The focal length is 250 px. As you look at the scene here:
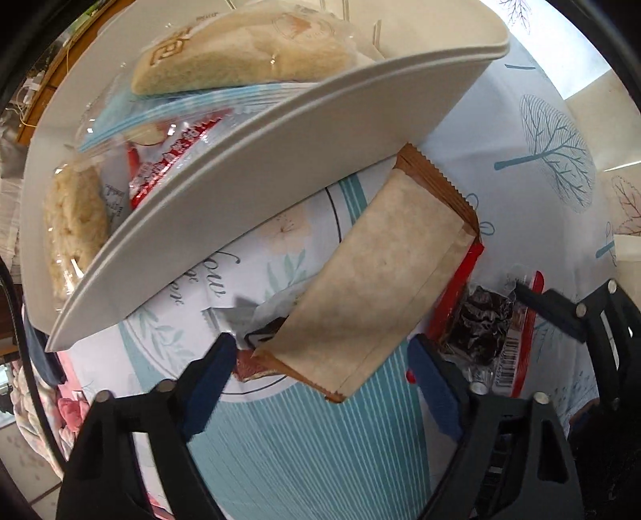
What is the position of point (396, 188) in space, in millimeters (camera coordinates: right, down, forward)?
(33, -36, 98)

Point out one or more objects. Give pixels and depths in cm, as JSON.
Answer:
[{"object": "red packet", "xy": [461, 280], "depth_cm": 10.8}, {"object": "white bin", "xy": [281, 168], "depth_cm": 7.0}, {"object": "tan snack packet", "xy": [373, 280], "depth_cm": 10.3}, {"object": "dark chocolate snack", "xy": [481, 328], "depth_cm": 10.2}, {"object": "torn black-and-white wrapper", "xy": [261, 332], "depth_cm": 12.3}]

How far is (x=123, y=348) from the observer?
162 millimetres

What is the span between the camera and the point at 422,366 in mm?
88

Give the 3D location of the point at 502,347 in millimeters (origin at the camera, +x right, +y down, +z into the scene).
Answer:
(97, 40, 100)

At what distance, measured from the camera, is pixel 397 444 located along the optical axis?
129 millimetres

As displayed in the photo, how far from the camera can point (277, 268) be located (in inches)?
5.25

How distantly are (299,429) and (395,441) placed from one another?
0.210 ft

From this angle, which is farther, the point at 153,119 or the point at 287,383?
the point at 287,383

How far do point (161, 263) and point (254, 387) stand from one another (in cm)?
9.6

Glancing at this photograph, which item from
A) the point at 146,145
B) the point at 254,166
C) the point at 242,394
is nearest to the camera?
the point at 254,166

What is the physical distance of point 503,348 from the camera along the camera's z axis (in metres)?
0.100

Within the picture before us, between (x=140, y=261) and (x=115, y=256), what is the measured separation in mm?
19

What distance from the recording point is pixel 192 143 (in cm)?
8.9

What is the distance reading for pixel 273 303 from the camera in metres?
0.134

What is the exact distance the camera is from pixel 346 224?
0.126 metres

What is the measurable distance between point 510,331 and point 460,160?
3.87 inches
